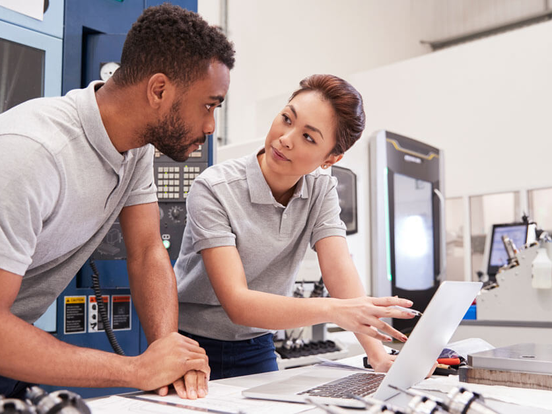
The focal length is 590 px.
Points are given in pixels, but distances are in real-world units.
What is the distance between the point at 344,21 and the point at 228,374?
277 inches

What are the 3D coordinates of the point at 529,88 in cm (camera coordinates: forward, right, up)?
(603, 264, 124)

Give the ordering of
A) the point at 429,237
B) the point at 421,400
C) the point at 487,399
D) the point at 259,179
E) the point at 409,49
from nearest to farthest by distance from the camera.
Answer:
1. the point at 421,400
2. the point at 487,399
3. the point at 259,179
4. the point at 429,237
5. the point at 409,49

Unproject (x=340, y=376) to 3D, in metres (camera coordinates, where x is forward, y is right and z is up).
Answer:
(1.30, 0.14, -0.38)

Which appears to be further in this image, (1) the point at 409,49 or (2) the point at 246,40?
(1) the point at 409,49

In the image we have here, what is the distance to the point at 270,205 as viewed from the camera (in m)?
1.57

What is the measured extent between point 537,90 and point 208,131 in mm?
5537

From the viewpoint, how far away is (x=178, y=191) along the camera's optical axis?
80.6 inches

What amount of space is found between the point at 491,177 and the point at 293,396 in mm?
5678

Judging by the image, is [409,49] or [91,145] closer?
[91,145]

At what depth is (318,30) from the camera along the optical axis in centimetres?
752

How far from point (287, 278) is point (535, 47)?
18.0 feet

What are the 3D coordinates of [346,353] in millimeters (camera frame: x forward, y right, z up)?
(2628, 319, -659)

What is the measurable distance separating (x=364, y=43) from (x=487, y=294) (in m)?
5.89

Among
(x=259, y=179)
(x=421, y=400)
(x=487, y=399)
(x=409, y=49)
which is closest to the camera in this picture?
(x=421, y=400)

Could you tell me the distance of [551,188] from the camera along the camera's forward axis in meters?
5.84

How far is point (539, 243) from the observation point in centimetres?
269

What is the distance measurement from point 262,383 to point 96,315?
884 mm

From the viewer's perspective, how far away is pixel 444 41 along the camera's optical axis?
29.2 ft

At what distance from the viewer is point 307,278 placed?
100.0 inches

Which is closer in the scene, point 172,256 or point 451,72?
point 172,256

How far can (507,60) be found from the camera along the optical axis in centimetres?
621

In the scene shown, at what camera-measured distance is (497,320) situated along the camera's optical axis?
9.39 feet
